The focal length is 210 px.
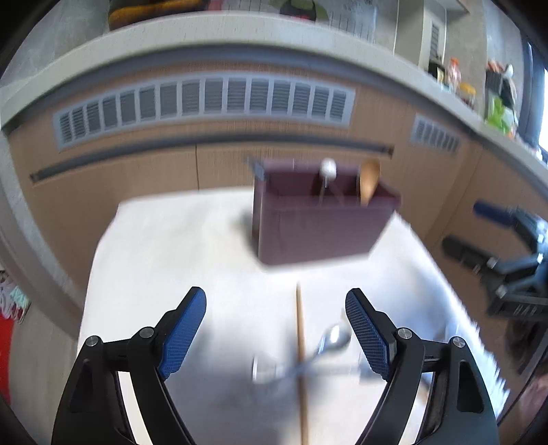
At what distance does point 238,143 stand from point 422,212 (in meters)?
0.665

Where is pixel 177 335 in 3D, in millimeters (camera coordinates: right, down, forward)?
(-41, 44, 74)

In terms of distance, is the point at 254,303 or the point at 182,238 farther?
the point at 182,238

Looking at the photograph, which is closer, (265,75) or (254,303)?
(254,303)

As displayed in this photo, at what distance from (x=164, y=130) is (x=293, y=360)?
1.242ft

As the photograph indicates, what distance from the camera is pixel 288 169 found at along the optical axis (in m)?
0.254

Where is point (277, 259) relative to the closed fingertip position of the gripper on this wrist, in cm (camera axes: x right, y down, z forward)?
(0.4, -0.1, 12.4)

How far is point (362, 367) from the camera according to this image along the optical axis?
176 millimetres

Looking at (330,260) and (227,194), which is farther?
(227,194)

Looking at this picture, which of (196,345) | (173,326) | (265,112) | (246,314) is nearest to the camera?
(173,326)

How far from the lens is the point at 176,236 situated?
28.7 centimetres

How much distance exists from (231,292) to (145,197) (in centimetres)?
27.6

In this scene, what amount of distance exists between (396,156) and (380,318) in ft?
1.627

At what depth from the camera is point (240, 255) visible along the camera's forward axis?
10.95 inches

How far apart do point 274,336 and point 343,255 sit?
147 millimetres

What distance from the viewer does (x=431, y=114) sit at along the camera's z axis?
370 millimetres

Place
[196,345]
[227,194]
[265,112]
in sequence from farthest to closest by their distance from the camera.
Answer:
[227,194] > [265,112] > [196,345]

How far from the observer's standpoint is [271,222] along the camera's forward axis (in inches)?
8.36

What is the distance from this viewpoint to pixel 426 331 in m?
0.204

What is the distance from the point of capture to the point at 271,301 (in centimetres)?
23.2

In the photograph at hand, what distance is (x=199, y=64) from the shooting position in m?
0.234

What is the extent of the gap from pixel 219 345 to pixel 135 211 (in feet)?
0.923

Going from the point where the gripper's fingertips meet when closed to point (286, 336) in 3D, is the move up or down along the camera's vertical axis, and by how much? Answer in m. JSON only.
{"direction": "down", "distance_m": 0.075}

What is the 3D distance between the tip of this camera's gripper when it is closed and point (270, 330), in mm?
102

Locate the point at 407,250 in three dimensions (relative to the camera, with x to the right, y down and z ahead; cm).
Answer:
(22.6, 3.3, 30.9)

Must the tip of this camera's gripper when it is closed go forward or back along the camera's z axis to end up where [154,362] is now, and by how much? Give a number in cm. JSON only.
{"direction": "back", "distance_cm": 7.5}

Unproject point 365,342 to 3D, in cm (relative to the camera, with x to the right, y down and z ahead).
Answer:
(4.2, 5.1, 8.1)
